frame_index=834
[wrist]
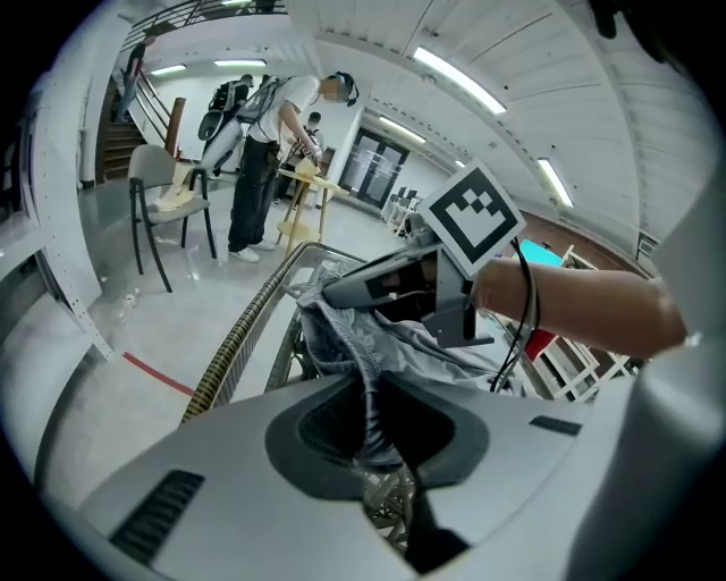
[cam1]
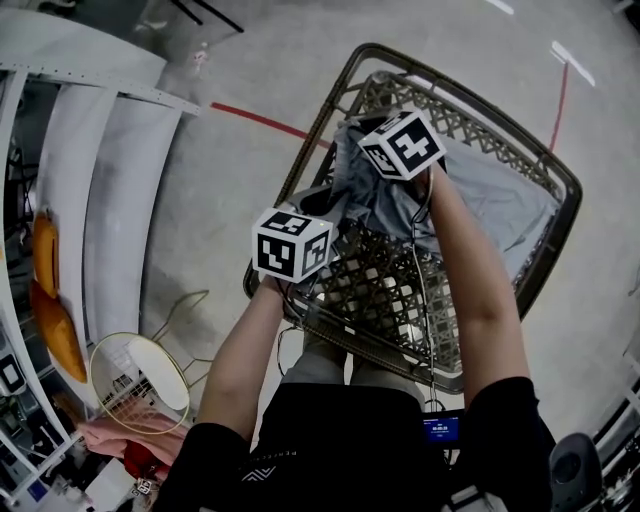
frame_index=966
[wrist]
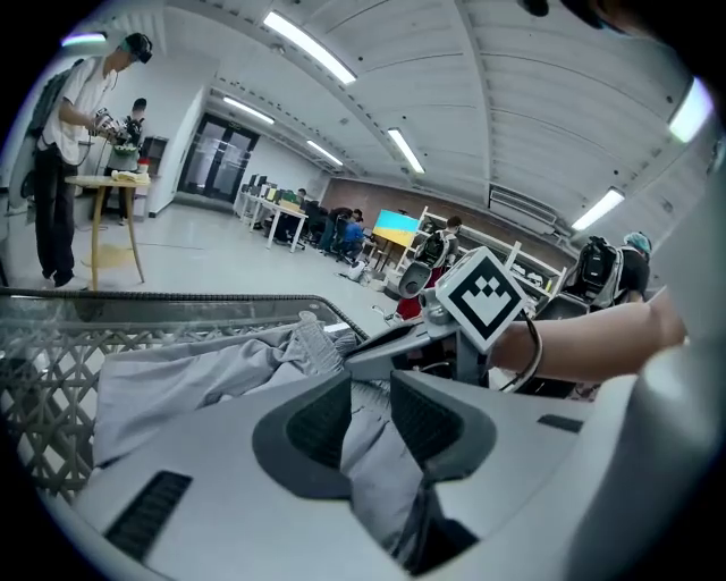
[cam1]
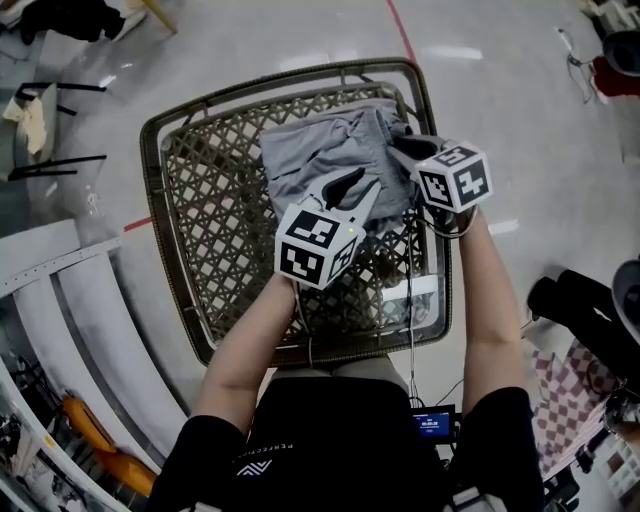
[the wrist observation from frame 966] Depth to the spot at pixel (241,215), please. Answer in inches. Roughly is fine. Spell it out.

one hundred fifty-nine inches

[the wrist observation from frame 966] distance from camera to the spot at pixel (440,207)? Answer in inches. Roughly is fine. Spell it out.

one hundred fifty-one inches

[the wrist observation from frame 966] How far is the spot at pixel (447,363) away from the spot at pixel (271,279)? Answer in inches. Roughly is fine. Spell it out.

eighty inches

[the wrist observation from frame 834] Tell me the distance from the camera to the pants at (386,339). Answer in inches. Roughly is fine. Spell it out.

eight inches

